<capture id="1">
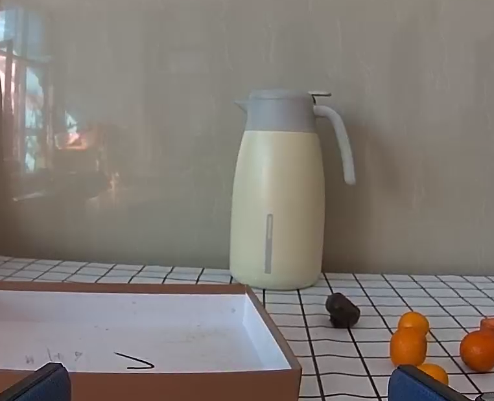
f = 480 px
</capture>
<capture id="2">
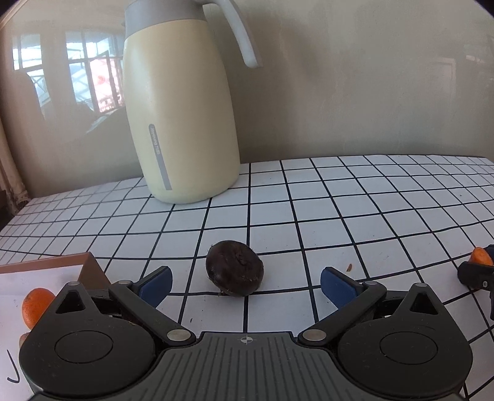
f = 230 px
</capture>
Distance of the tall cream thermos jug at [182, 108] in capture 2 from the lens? 217mm
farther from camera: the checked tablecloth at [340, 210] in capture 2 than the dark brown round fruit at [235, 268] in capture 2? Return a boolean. true
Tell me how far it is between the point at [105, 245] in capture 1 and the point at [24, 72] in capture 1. 351mm
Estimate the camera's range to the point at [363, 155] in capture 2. 375mm
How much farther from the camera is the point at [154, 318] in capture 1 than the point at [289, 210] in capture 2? 254mm
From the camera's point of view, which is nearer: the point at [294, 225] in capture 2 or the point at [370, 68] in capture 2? the point at [294, 225] in capture 2
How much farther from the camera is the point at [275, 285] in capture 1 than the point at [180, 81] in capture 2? 451mm
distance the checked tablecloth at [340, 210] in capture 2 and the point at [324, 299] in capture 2 114mm
